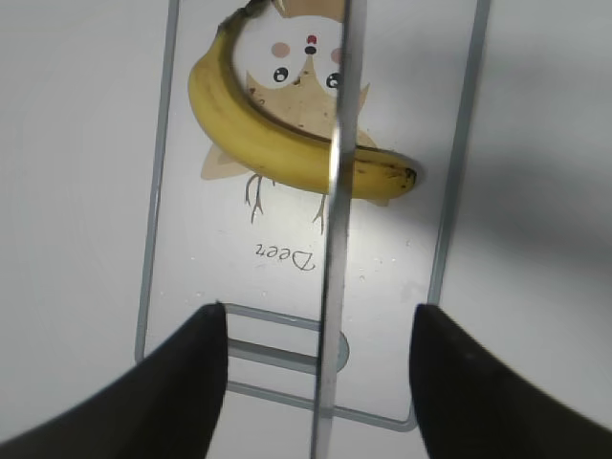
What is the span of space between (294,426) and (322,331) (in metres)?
0.08

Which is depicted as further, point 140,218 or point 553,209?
point 140,218

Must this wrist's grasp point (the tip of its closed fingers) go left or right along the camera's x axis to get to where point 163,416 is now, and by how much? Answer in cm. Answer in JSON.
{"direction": "left", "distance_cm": 2.6}

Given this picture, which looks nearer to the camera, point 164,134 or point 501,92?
point 501,92

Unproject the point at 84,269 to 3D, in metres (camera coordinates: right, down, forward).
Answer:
(-0.181, 0.045, 0.381)

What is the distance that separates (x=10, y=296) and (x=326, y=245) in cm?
27.2

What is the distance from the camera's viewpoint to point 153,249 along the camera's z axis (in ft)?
1.20

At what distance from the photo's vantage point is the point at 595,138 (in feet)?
1.00

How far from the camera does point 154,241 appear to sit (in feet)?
1.19

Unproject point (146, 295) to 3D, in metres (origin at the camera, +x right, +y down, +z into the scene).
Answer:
(-0.127, 0.065, 0.369)

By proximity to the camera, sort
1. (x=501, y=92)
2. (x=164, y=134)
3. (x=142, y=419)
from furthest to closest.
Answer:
(x=164, y=134) → (x=501, y=92) → (x=142, y=419)

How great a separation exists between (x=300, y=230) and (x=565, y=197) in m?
0.18

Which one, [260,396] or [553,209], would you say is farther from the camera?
[260,396]

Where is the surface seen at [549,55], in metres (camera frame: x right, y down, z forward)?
(0.154, -0.101, 0.304)

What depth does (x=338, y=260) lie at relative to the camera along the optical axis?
0.34 m

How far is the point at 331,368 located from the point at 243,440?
96 mm

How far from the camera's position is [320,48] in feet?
1.07

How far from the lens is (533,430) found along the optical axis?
0.07 meters

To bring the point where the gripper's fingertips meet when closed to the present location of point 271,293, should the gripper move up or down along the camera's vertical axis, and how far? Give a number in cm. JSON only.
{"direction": "down", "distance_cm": 2.7}

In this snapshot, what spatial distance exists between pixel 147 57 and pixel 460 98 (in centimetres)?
22.7

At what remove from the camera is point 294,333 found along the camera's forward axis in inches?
13.88

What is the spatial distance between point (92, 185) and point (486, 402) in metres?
0.36

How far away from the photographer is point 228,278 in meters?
0.36

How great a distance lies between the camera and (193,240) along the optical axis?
35.7 centimetres

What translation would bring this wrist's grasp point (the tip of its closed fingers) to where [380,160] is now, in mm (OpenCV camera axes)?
(43, -66, 178)

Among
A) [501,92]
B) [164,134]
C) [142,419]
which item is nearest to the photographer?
[142,419]

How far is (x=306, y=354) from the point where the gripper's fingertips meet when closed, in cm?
24.4
